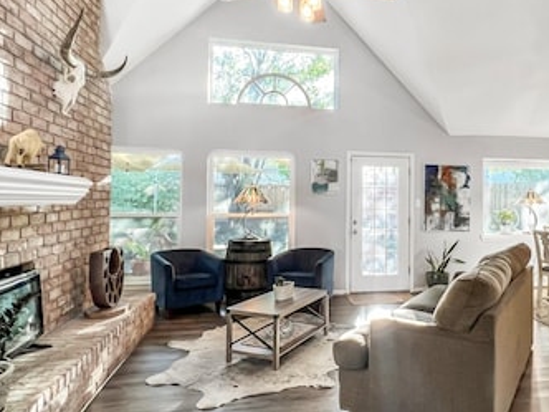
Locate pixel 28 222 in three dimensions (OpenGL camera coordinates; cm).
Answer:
(-152, -10, -322)

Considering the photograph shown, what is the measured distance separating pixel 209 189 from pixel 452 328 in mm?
4173

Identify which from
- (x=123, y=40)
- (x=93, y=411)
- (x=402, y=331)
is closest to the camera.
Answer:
(x=402, y=331)

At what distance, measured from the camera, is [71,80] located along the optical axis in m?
3.56

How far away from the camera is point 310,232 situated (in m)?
6.03

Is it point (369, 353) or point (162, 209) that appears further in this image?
point (162, 209)

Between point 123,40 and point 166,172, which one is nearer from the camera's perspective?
point 123,40

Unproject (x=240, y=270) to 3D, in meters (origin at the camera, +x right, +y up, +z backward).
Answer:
(-0.31, -0.71, -5.04)

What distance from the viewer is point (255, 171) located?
19.8 feet

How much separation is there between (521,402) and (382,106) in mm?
4372

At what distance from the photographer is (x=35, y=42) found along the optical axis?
3233mm

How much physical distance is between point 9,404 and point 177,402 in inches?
37.6

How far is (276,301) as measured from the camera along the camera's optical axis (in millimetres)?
3682

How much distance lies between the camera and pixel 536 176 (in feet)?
21.6

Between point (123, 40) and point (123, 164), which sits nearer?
point (123, 40)

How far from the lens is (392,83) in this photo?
240 inches

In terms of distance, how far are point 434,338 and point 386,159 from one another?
163 inches

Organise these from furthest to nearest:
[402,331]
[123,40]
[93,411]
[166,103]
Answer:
1. [166,103]
2. [123,40]
3. [93,411]
4. [402,331]

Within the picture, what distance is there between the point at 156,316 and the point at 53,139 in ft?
7.47

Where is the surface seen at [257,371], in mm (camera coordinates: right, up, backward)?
(-92, -1234, -3415)

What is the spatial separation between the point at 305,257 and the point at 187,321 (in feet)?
5.15

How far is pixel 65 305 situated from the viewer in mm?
3751

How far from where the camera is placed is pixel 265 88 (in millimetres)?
6072
